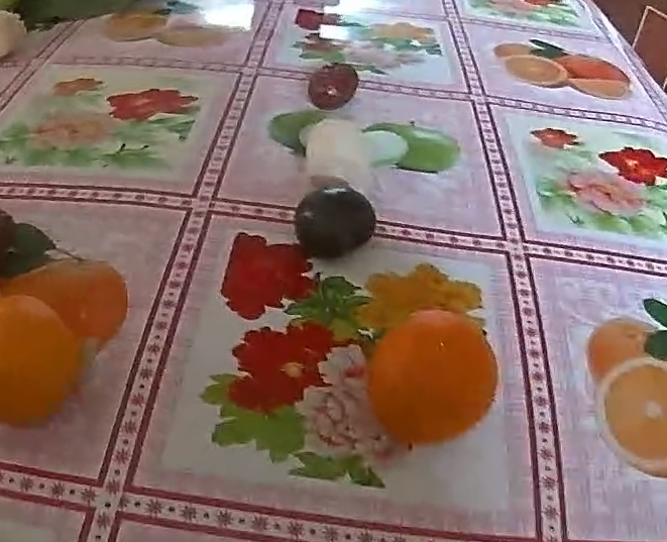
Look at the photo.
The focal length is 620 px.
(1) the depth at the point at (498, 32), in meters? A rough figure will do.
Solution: 0.40 meters or so.
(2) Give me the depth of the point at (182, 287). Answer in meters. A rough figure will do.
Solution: Depth: 0.20 meters.
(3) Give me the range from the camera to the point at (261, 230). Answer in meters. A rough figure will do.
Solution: It's about 0.23 meters away.
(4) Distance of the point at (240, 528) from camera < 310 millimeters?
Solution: yes
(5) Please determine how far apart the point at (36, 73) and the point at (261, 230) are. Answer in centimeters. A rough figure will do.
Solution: Close to 19 centimeters.
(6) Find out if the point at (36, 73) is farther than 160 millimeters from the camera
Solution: yes
